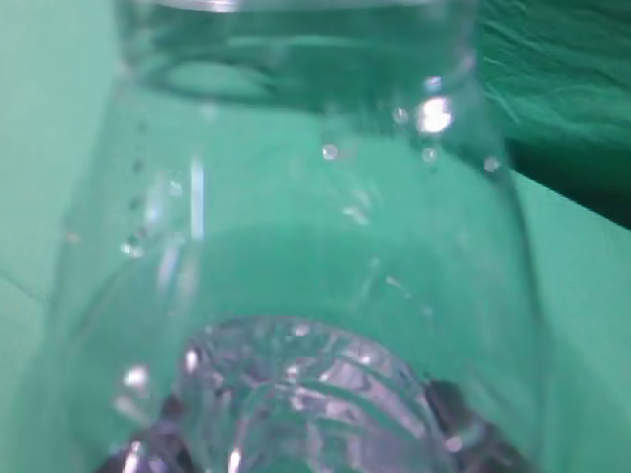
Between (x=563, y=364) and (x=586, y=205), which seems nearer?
(x=563, y=364)

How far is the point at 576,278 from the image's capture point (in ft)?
1.577

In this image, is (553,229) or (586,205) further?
(586,205)

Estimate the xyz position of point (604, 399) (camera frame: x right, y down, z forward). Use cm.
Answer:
(18.4, 10.4, 41.0)

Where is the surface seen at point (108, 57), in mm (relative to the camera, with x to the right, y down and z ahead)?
(-182, -158, 568)

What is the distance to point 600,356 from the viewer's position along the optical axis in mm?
433

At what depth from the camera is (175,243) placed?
427 mm

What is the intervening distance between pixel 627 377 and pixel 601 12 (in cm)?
27.6

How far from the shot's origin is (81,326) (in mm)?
381

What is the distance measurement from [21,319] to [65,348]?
0.111 feet

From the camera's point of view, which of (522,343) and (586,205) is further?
(586,205)

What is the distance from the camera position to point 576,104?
0.537m

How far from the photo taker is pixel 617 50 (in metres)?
0.501

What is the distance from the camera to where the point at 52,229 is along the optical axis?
42.6 centimetres

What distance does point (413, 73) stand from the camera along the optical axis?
56.9 cm

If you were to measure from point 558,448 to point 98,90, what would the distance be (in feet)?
1.428
